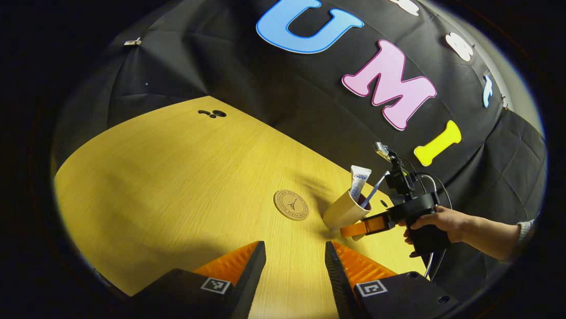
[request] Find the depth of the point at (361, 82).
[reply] About 48.3 centimetres.
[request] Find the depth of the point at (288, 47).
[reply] About 44.1 centimetres.
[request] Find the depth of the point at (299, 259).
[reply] About 22.7 centimetres.
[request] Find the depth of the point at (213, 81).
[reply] About 55.4 centimetres.
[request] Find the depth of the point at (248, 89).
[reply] About 57.2 centimetres.
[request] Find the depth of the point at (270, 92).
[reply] About 57.3 centimetres.
